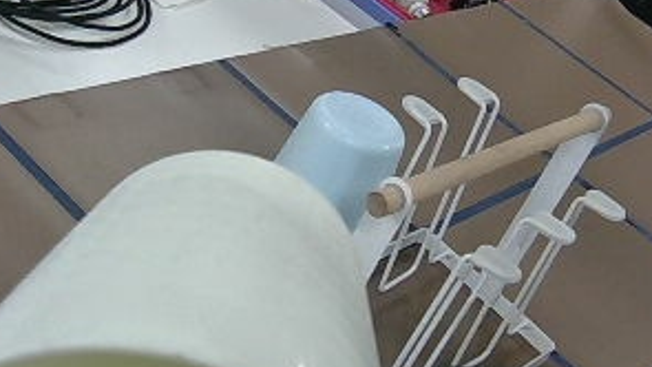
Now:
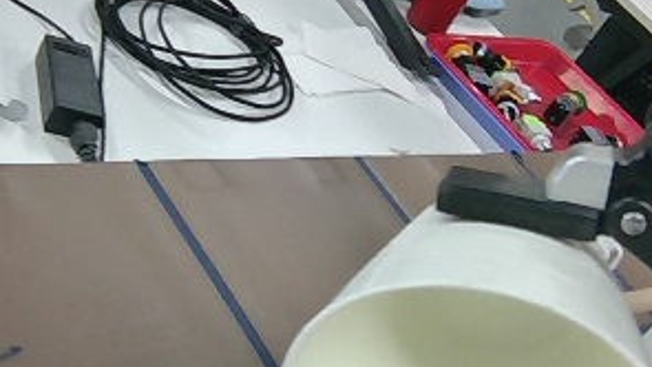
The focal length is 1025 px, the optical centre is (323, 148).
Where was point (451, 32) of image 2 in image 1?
out of view
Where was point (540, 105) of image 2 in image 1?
out of view
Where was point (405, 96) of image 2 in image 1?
out of view
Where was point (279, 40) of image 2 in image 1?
out of view
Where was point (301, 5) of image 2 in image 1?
out of view
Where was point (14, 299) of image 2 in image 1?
out of view
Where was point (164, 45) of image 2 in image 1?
out of view
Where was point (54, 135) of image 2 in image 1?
out of view
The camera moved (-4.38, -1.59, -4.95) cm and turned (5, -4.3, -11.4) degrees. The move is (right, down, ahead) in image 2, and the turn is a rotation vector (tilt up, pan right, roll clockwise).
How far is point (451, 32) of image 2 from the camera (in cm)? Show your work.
Match in image 1: out of view, so can't triangulate
Depth by eye ≈ 146.2 cm
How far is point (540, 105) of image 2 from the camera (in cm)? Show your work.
Match in image 1: out of view, so can't triangulate
Depth by eye ≈ 137.7 cm
